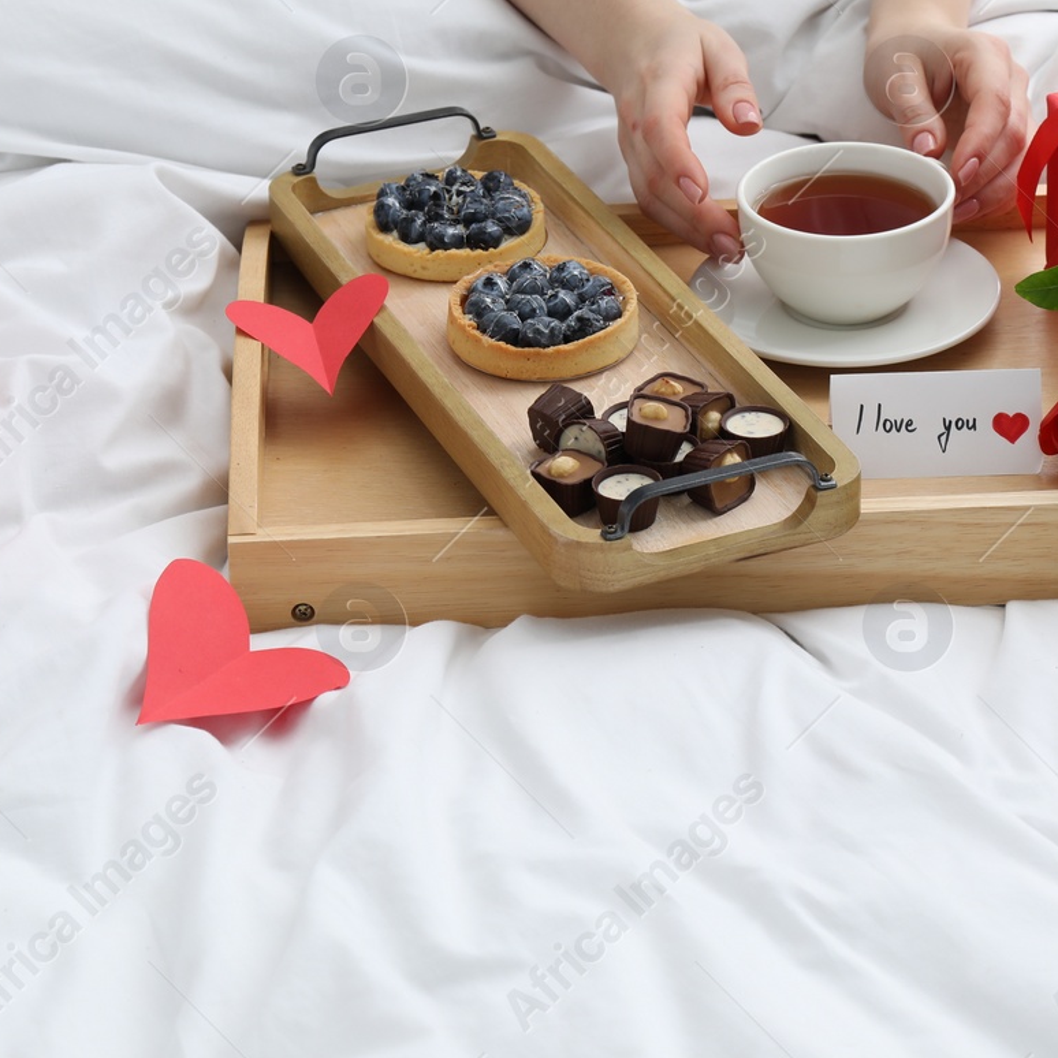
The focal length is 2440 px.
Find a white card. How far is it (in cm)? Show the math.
Position in the image: (941, 423)
Opposite edges: (833, 417), (1036, 424)
Size in pixels = √((1036 - 833)² + (424 - 417)²) = 203 px
Actual size ≈ 7.8 cm
Distance from the camera = focal length · actual size / size in pixels = 2440 · 7.8 / 203 = 93.8 cm
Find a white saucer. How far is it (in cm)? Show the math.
Position in the image: (857, 343)
Opposite edges: (715, 313), (997, 306)
Size in pixels = √((997 - 715)² + (313 - 306)²) = 282 px
Actual size ≈ 11.7 cm
Distance from the camera = focal length · actual size / size in pixels = 2440 · 11.7 / 282 = 101.2 cm
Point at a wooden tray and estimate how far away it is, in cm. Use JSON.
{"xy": [861, 565], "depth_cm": 89.3}
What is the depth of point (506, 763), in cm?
82.5
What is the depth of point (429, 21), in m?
1.110
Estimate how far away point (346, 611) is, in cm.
89.0
